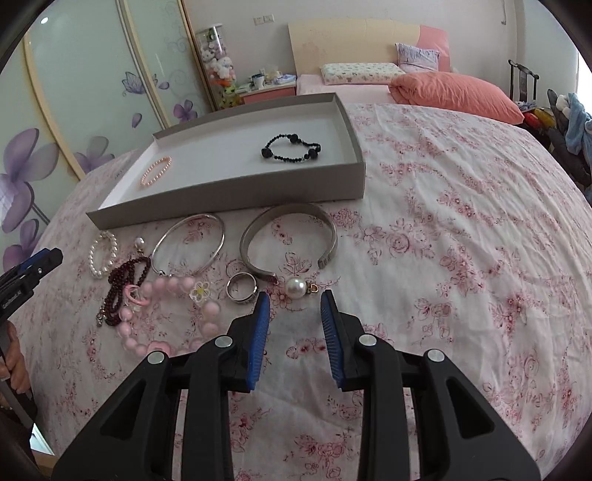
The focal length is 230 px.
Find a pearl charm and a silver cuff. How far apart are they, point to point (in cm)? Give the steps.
Pearl charm: at (296, 288), depth ≈ 13.2 cm
Silver cuff: at (274, 212), depth ≈ 18.0 cm
Gap in the image plane ≈ 5.3 cm
Depth gap = 18.0 - 13.2 = 4.8 cm
Total distance = √(gap in the image plane² + depth gap²) = √(5.3² + 4.8²) = 7.2 cm
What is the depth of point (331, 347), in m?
0.09
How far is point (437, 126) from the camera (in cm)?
25.4
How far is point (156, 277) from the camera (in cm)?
16.2
